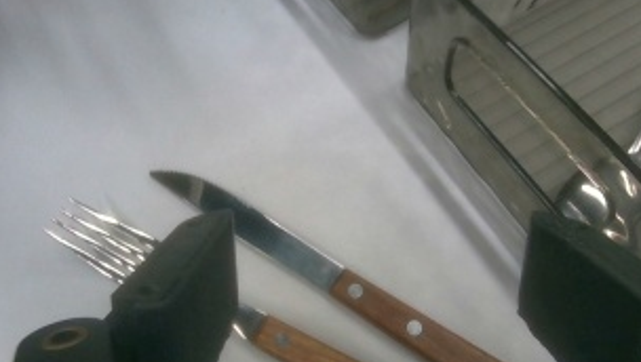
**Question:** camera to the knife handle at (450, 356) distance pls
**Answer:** approximately 16.7 cm

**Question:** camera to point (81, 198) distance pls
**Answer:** approximately 22.6 cm

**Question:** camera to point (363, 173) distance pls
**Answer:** approximately 21.7 cm

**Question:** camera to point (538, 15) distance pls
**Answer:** approximately 24.8 cm

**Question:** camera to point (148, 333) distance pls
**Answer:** approximately 6.1 cm

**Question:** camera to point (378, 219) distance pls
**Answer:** approximately 20.5 cm

